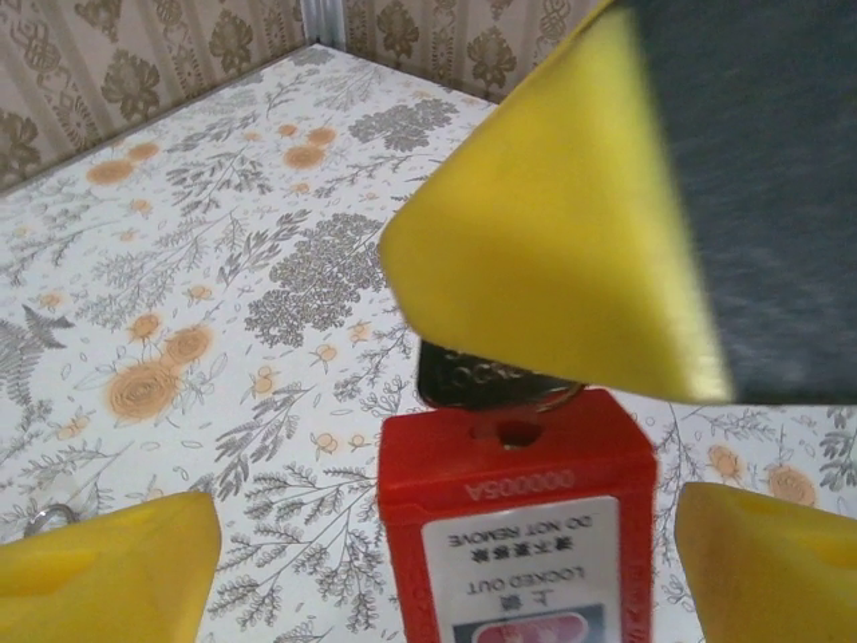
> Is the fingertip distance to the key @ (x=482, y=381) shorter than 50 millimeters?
yes
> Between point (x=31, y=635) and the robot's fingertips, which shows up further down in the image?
point (x=31, y=635)
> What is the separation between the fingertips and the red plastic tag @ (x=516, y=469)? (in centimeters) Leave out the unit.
2.8
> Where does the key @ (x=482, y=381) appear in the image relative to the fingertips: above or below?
above
